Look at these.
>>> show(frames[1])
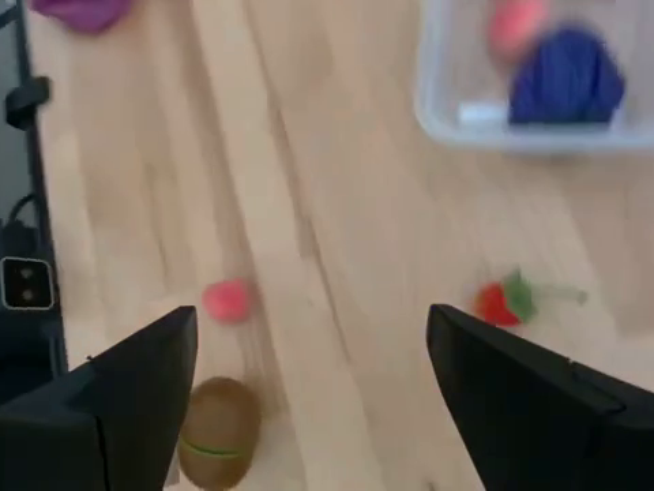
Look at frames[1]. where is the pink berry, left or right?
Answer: left
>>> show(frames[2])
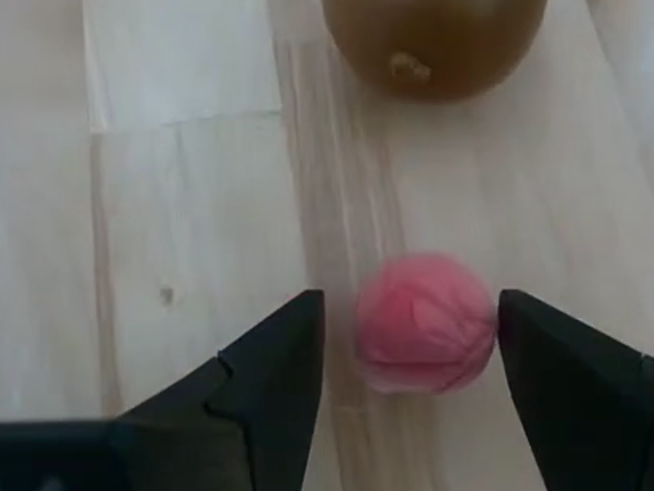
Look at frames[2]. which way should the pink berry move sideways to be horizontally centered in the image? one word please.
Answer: left
